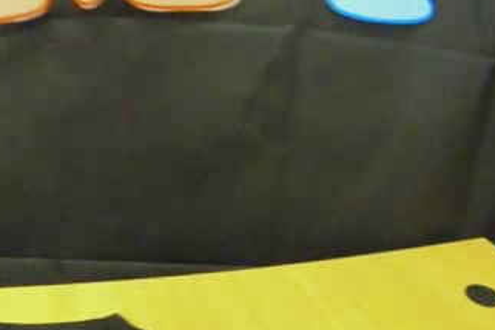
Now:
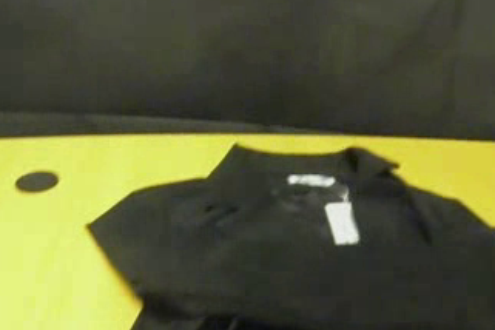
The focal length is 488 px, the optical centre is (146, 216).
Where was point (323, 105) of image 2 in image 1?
[124, 230]
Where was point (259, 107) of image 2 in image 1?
[47, 239]
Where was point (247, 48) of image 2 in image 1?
[18, 167]
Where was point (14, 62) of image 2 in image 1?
out of view
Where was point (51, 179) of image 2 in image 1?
out of view
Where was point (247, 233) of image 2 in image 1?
out of view
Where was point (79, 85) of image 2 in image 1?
out of view
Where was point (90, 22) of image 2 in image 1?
out of view
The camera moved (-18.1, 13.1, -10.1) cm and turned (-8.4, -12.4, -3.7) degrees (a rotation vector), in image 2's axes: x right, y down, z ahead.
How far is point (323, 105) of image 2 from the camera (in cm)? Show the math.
Same point in image 1: (124, 230)
Lens distortion: too large to triangulate
Depth by eye ≈ 75.0 cm
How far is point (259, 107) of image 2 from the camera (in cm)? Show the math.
Same point in image 1: (47, 239)
Lens distortion: too large to triangulate
Depth by eye ≈ 77.0 cm
